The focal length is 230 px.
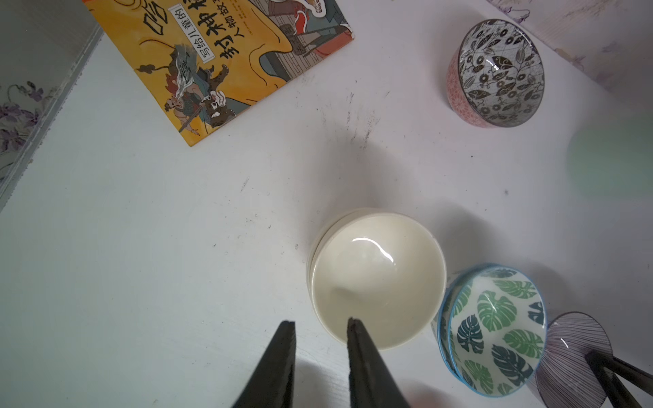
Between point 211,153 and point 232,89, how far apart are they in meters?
0.069

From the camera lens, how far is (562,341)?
0.922 feet

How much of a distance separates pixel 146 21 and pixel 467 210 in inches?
16.35

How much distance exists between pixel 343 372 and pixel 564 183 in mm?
406

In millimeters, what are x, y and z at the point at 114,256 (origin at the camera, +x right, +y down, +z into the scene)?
(-207, 52, 227)

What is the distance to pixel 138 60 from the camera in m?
0.224

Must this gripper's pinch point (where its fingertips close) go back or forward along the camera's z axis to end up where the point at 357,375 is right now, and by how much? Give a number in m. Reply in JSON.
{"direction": "back", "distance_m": 0.025}

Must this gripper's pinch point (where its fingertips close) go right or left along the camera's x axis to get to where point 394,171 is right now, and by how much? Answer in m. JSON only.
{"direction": "right", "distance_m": 0.090}

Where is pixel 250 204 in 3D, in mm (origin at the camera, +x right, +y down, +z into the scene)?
(-79, 3, 254)

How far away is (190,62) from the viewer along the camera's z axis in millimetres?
238

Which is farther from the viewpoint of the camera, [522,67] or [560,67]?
[560,67]

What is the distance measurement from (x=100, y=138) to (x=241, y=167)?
0.137 m

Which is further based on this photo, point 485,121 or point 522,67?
point 522,67

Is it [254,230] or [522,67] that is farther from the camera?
[522,67]

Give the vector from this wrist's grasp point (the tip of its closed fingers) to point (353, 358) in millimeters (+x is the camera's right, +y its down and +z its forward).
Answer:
(10, -2, -19)

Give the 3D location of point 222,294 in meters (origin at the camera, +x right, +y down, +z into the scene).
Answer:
(-0.106, 0.094, 0.245)

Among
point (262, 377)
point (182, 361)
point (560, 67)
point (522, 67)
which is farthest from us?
point (560, 67)

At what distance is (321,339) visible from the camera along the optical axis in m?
0.263

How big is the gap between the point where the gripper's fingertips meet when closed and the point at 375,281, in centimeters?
15.8

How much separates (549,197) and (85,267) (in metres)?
0.578

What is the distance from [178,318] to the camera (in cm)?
23.6

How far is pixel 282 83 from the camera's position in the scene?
0.263 meters

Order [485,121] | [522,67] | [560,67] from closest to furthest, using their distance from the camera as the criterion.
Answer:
1. [485,121]
2. [522,67]
3. [560,67]

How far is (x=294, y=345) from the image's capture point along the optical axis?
3.55 inches

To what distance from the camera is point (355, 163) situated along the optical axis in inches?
11.01

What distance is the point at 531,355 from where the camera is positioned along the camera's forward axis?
0.243 metres

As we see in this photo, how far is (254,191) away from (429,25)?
12.20 inches
